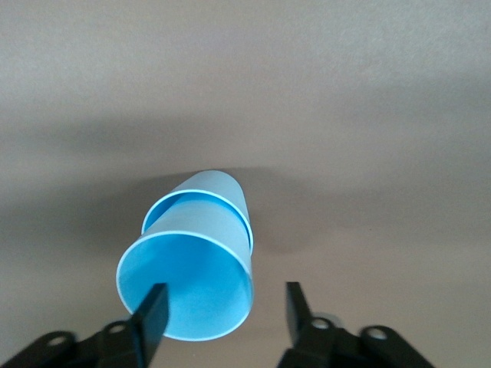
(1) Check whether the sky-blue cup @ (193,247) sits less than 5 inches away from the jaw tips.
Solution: Yes
